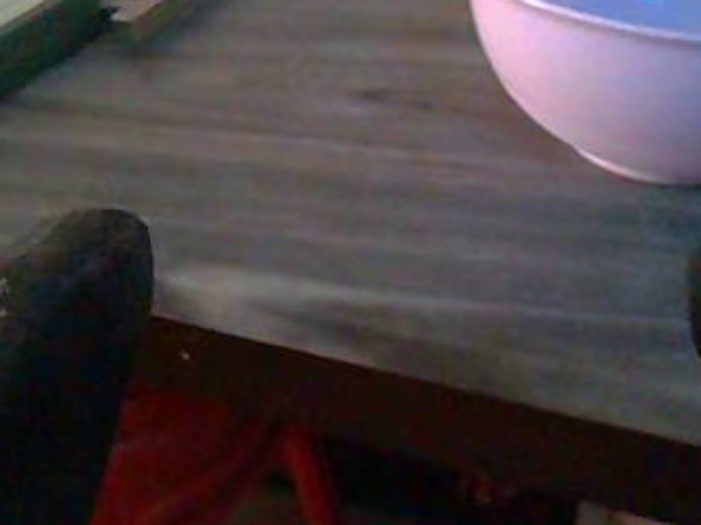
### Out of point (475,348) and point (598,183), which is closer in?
point (475,348)

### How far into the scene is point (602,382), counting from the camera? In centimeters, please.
20.3 cm

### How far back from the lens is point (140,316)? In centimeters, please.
10.0 cm

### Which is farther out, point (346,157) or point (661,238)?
point (346,157)

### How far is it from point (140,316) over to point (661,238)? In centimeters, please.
17.9 cm

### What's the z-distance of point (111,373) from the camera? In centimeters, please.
8.9 cm

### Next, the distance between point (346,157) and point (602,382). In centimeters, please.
11.6 cm

